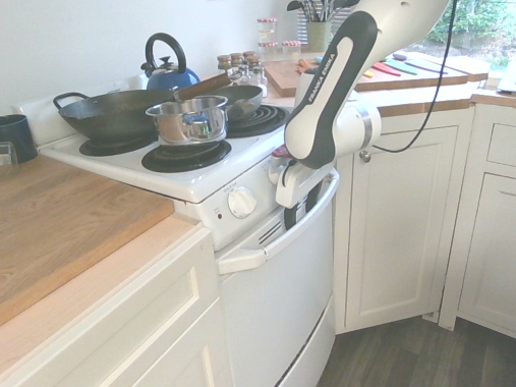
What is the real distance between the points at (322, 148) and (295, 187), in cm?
16.7
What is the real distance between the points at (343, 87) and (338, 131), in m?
0.074
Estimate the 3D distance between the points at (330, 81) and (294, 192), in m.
0.256
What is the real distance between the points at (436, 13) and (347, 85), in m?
0.147
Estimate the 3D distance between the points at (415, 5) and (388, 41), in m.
0.055
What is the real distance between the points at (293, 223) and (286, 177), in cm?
13.5
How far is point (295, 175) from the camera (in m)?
0.741
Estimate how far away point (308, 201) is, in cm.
90.5
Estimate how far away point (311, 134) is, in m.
0.613
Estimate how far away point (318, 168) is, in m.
0.645
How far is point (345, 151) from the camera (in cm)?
63.8
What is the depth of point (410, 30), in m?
0.537
